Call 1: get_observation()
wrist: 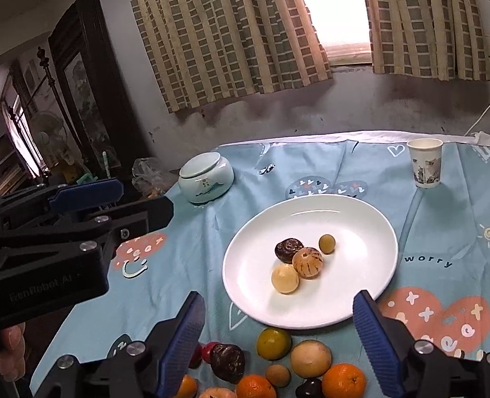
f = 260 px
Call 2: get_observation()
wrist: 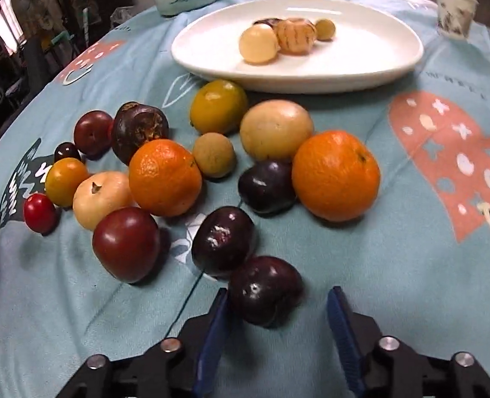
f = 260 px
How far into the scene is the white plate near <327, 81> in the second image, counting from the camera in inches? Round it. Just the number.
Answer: 6
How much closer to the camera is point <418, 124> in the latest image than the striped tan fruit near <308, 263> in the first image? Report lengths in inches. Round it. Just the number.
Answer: 7
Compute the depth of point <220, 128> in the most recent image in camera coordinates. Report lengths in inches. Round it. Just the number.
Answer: 7
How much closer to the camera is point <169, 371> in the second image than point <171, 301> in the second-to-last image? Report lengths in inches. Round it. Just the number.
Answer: 13
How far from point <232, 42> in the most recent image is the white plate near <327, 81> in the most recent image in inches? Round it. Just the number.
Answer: 7
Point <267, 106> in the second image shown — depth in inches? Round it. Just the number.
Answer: 6
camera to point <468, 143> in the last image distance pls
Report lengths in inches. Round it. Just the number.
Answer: 6
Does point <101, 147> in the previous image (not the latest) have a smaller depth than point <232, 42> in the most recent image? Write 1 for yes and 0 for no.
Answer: 0
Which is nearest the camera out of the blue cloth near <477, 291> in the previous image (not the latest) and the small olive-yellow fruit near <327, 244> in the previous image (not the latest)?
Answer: blue cloth
